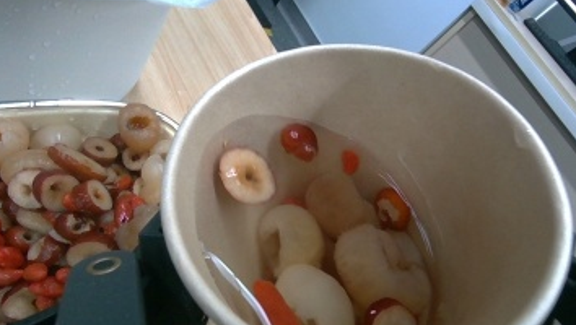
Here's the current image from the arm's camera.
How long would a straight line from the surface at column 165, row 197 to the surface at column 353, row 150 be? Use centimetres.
7.4 centimetres or so.

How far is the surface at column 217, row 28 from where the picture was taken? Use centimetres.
Looks like 49.2 centimetres.

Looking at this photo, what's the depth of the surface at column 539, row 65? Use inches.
It's about 45.8 inches away.

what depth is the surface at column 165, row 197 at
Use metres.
Looks like 0.070 metres.

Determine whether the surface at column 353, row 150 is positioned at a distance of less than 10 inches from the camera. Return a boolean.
True

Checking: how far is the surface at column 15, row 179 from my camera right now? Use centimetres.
Close to 14.5 centimetres.

